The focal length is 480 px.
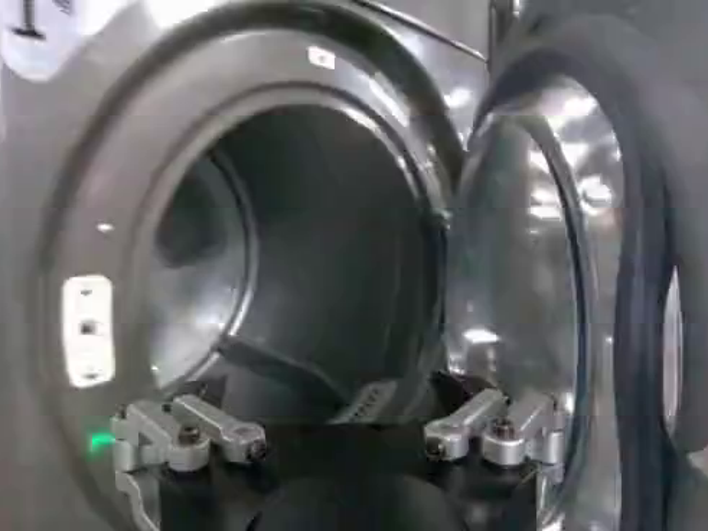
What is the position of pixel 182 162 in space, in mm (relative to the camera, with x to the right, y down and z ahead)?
(-147, -88, 395)

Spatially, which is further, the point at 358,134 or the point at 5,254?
the point at 358,134

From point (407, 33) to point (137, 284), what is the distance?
1.321 feet

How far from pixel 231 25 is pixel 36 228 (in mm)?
244

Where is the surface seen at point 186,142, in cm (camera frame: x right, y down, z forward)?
(-14.4, -10.6, 39.7)

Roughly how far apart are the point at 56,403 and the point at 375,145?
418 mm

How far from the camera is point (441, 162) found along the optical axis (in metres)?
0.595

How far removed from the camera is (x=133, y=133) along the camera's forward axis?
0.363 m

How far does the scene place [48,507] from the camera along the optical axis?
0.325 meters

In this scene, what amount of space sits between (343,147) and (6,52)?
35.1 centimetres

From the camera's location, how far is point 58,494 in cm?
32.8

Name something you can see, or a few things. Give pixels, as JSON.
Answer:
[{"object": "drum", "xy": [297, 273]}]

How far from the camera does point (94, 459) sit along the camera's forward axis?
1.118 feet

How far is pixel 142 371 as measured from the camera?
36.4cm

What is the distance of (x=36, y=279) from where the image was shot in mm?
319

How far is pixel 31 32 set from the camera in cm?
30.7
